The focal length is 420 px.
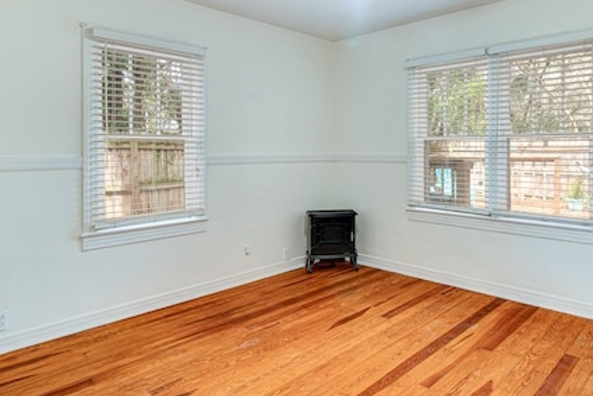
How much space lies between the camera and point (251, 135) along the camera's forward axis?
4091 millimetres

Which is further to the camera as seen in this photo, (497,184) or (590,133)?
(497,184)

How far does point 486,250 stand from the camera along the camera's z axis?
11.6 ft

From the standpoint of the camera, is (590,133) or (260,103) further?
(260,103)

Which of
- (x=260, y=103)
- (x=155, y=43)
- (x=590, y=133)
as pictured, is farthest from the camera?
(x=260, y=103)

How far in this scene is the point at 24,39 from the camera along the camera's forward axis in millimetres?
2876

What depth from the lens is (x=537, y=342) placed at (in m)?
2.66

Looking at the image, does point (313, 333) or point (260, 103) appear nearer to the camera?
point (313, 333)

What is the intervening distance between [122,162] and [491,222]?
118 inches

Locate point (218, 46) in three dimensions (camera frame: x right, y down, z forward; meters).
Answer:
(-0.68, -1.35, 3.78)

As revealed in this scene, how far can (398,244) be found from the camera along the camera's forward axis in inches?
168

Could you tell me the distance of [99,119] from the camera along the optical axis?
320 cm

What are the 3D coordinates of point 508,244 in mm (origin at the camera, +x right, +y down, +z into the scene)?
(1786, 395, 3391)

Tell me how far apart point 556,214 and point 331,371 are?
83.1 inches

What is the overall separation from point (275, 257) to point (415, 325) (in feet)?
5.72

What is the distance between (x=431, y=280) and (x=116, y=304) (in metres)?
2.67

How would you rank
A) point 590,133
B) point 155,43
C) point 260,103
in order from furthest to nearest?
1. point 260,103
2. point 155,43
3. point 590,133

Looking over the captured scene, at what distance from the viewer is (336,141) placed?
4756 mm

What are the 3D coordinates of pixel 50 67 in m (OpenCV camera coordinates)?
(-1.61, -0.87, 2.98)

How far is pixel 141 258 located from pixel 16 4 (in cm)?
189

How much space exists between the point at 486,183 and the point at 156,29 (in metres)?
2.99

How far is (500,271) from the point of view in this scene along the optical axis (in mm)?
3460

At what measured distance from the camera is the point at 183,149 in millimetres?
3675
